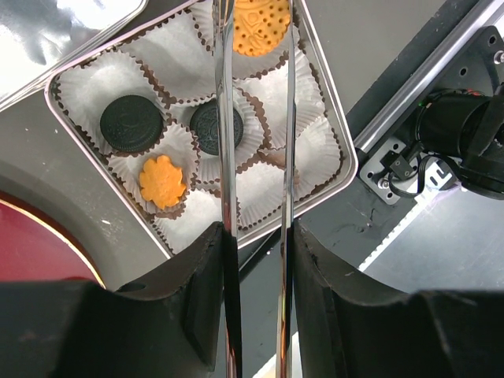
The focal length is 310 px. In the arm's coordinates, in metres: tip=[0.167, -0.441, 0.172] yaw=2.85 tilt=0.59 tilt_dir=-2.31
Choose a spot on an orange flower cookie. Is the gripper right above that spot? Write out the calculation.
Orange flower cookie: at (162, 179)
Spot straight below the gripper: (218, 163)
Offset right in the image ≈ -0.048 m
Offset up in the image ≈ -0.010 m
Image right, in the arm's axes = (cos(yaw), sin(yaw)) = (cos(2.85), sin(2.85)) = (-0.958, 0.287)
Image up, in the arm's axes = (-sin(yaw), cos(yaw)) = (-0.287, -0.958)
Move = offset right * image right + offset up * image up = -0.048 * (-0.958, 0.287) + (-0.010) * (-0.287, -0.958) = (0.049, -0.004) m
Target = tip + move = (0.167, -0.441) + (0.049, -0.004) = (0.216, -0.445) m
Length of the move = sqrt(0.049^2 + (-0.004)^2) = 0.049 m
Lined up (within 0.02 m)? 0.049 >= 0.02, so no
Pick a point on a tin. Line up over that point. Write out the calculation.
Tin: at (346, 161)
Spot straight below the gripper: (218, 163)
Offset right in the image ≈ 0.115 m
Offset up in the image ≈ -0.005 m
Image right, in the arm's axes = (cos(yaw), sin(yaw)) = (cos(2.85), sin(2.85)) = (-0.958, 0.287)
Image up, in the arm's axes = (-sin(yaw), cos(yaw)) = (-0.287, -0.958)
Move = offset right * image right + offset up * image up = 0.115 * (-0.958, 0.287) + (-0.005) * (-0.287, -0.958) = (-0.109, 0.038) m
Target = tip + move = (0.167, -0.441) + (-0.109, 0.038) = (0.058, -0.403) m
Length of the move = sqrt((-0.109)^2 + 0.038^2) = 0.115 m
Lined up before moving (within 0.02 m)? 0.115 >= 0.02, so no
